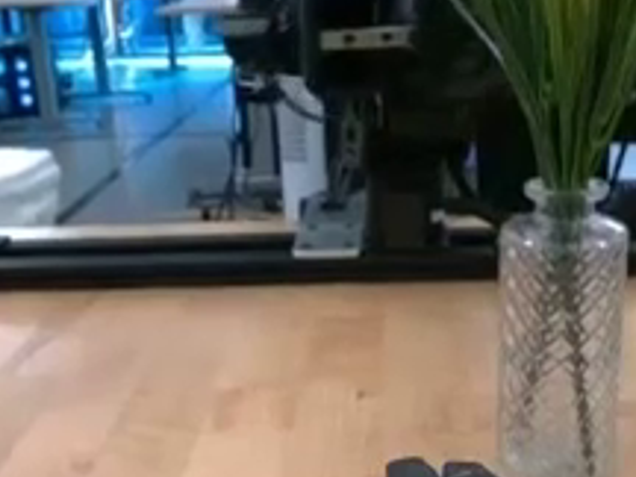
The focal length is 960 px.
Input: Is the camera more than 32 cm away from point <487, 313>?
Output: yep
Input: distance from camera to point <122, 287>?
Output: approx. 72.2 cm
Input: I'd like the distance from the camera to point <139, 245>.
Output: approx. 76.1 cm
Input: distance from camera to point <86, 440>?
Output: approx. 48.5 cm
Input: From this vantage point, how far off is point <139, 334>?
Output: approx. 62.6 cm
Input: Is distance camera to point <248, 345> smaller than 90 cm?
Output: yep
